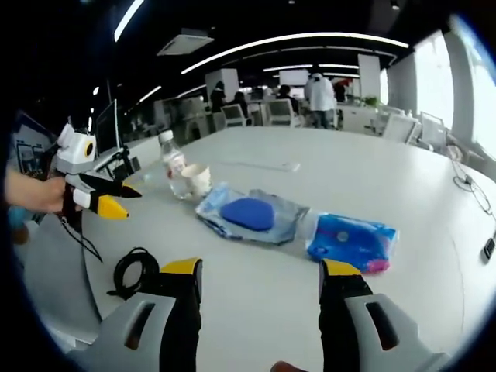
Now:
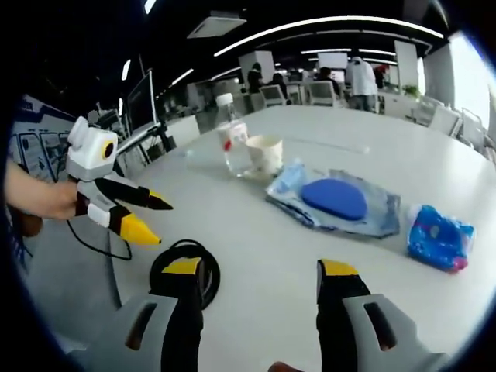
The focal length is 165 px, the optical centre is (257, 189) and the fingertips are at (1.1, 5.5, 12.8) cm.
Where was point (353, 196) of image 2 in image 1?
[264, 211]
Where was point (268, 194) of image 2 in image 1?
[197, 213]
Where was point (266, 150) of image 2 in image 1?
[194, 178]
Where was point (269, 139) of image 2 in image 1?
[199, 168]
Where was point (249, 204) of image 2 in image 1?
[184, 220]
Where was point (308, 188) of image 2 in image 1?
[227, 207]
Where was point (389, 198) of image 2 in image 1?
[299, 210]
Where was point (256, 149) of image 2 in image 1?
[187, 178]
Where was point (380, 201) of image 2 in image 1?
[289, 213]
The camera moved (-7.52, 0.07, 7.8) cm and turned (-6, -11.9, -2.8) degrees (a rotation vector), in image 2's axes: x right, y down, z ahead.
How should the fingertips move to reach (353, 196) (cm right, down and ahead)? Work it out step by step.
In image 1: (264, 211)
Lens distortion: too large to triangulate
Estimated depth: about 22.4 cm
Right of the camera: about 15.0 cm
Down from the camera: about 1.1 cm
From the fingertips = (right, down, depth) - fingertips = (15.0, 1.1, 22.4) - (1.1, 5.5, 12.8) = (13.9, -4.4, 9.6) cm
Between the fingers? no
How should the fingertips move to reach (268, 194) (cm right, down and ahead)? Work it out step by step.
In image 1: (197, 213)
Lens distortion: too large to triangulate
Estimated depth: about 26.7 cm
Right of the camera = (x - centre x) * depth / focal length = (268 - 257) * 26.7 / 165 = 1.8 cm
Down from the camera = (y - centre y) * depth / focal length = (194 - 189) * 26.7 / 165 = 0.8 cm
From the fingertips = (right, down, depth) - fingertips = (1.8, 0.8, 26.7) - (1.1, 5.5, 12.8) = (0.7, -4.7, 13.9) cm
Between the fingers? no
